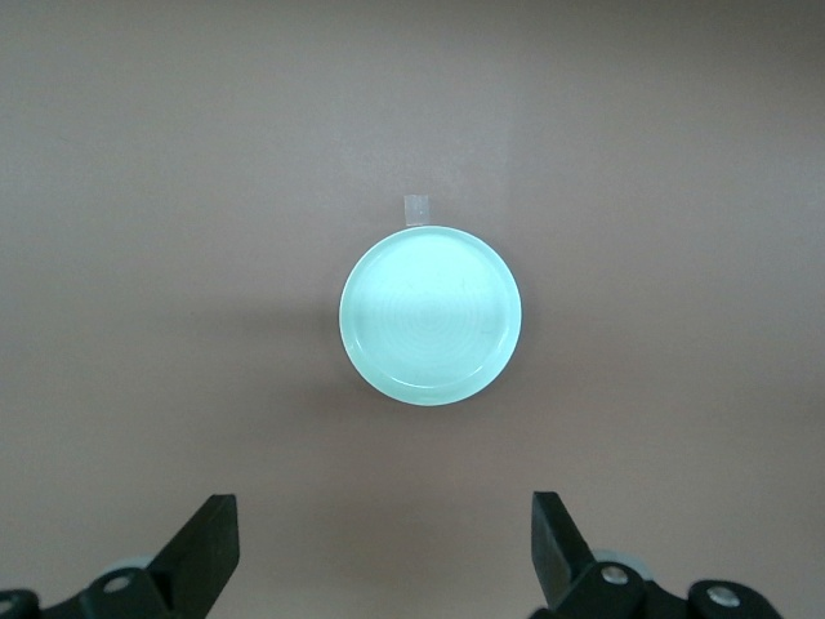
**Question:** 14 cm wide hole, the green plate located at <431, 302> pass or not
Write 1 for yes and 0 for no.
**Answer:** 0

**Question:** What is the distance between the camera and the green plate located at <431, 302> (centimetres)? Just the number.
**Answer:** 51.7

